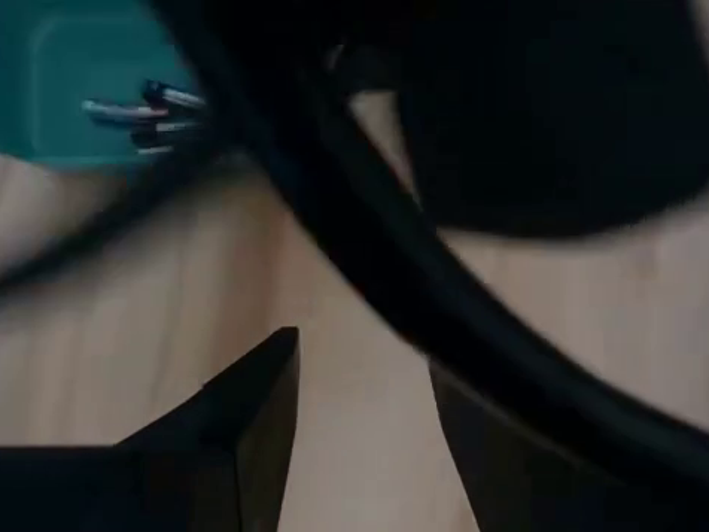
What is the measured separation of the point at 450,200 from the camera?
3.10 inches

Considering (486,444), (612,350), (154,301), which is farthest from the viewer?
(612,350)

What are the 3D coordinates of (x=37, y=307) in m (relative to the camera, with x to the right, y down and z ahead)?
(-0.152, 0.020, 0.219)

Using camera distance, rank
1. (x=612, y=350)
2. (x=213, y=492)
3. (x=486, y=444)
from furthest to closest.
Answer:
1. (x=612, y=350)
2. (x=486, y=444)
3. (x=213, y=492)

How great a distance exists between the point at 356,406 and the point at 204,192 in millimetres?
131

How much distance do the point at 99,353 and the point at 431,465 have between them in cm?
17.0

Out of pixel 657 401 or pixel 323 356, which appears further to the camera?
pixel 657 401

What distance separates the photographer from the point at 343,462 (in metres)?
0.23

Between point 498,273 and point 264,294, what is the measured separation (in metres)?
0.12

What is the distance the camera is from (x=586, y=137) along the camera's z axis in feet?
0.23

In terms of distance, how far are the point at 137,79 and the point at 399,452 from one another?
229 millimetres

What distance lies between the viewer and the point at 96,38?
23.8cm

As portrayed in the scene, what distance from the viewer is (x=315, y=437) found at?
0.762 ft

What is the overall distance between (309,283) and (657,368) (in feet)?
0.63

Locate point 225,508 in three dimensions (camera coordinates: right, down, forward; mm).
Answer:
(-15, 28, 54)

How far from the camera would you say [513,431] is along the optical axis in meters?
0.07

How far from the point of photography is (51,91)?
23.0 centimetres

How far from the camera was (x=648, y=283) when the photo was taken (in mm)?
272

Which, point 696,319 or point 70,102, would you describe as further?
point 696,319

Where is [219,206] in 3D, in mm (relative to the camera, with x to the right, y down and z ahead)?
(-68, -30, 240)

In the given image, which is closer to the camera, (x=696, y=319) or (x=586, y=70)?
(x=586, y=70)

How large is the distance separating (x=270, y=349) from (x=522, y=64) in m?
0.07

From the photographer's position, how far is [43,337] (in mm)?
218
